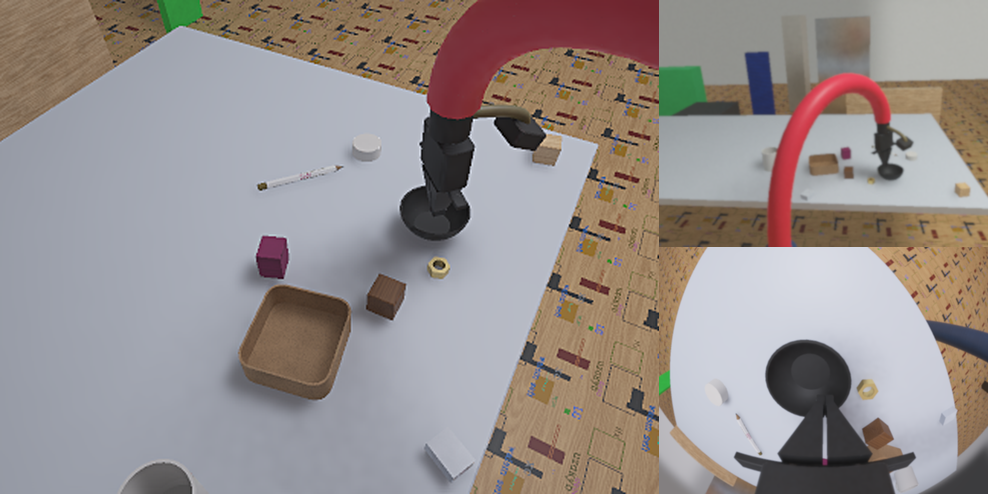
Give me the range from the camera to the bowl at 806,375. Measure in centimetres. Just the number.
=> 17.5
If I'm looking through this camera, how far away is the block at 877,434, in centimetres? Just the number.
=> 17.8
Which one is farther, camera-wise: pixel 799,405 or the pencil at 748,435?
=> pencil at 748,435
Compare the mug at 905,479 with the nut at 868,393: which one is closer to the camera?
=> nut
From this vantage point, how far off is pixel 796,325, in centimetres? Just the number.
=> 15.4
Tell me the distance between the camera and pixel 755,479. Measure in centimetres. Just the number.
=> 40.3
How much farther from the viewer is pixel 732,456 than pixel 842,384, in centimetres? Just the number.
=> 15.9
Report the depth value at pixel 806,345. Measure in centimetres. Just the number.
=> 14.6
